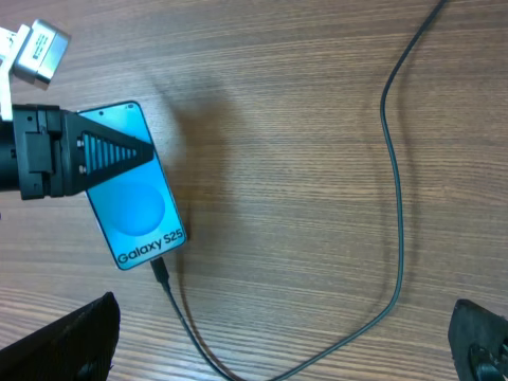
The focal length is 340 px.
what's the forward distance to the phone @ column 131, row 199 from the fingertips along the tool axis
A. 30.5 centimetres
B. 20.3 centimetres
B.
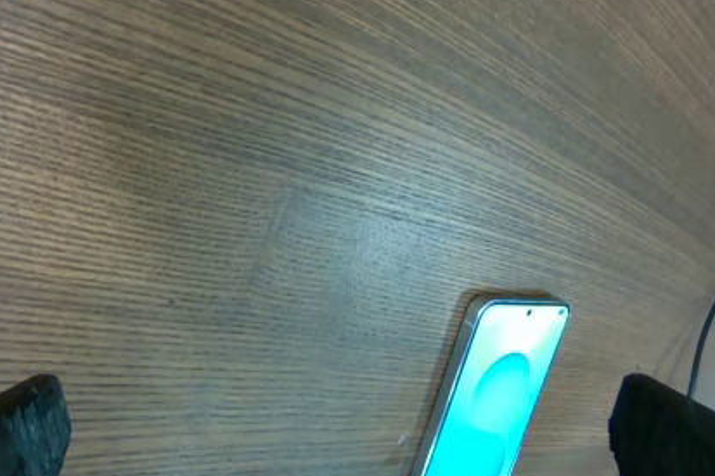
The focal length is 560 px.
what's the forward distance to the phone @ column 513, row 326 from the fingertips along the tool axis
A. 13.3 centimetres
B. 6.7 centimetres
A.
